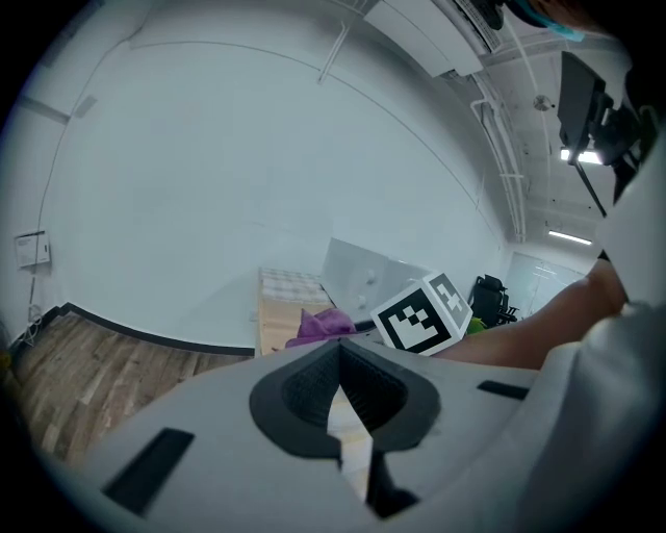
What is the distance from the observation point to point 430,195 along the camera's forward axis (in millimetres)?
1343

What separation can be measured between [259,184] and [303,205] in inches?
11.04

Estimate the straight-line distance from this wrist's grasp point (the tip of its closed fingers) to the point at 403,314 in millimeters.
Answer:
61

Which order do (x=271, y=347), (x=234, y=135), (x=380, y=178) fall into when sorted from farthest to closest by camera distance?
(x=380, y=178) > (x=234, y=135) > (x=271, y=347)

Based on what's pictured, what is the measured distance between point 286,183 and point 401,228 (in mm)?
979

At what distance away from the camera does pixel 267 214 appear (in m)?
0.84

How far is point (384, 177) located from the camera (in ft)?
3.56

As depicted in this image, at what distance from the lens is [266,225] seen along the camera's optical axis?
0.86 metres

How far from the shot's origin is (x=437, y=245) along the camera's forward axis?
5.242 ft

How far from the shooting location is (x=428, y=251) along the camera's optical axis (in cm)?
154.6

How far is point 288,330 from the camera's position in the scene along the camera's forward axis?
380mm

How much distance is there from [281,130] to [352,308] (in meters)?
1.01

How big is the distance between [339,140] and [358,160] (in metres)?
0.19

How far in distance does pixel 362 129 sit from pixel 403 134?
0.42 m

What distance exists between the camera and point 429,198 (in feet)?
4.42

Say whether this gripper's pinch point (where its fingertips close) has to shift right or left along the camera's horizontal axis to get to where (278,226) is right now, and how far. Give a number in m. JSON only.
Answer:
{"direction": "left", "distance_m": 0.342}

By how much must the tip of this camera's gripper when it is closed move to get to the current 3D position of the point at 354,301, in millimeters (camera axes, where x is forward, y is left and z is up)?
(345, -49, -57)

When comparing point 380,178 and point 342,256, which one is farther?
point 380,178

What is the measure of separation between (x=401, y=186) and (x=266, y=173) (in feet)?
3.34

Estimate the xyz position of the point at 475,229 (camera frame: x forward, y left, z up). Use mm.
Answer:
(2004, -2248, 555)

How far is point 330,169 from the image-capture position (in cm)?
91.1

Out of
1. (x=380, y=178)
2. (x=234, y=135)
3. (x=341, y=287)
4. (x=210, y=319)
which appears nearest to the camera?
(x=341, y=287)

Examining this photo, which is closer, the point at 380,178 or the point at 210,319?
the point at 210,319

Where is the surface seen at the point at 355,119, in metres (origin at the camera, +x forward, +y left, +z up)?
(0.862, -0.142, 1.012)

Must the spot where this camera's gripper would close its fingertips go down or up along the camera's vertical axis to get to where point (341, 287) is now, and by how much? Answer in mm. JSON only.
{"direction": "down", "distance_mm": 33}

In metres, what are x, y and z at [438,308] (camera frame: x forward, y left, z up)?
(0.117, -0.088, -0.038)
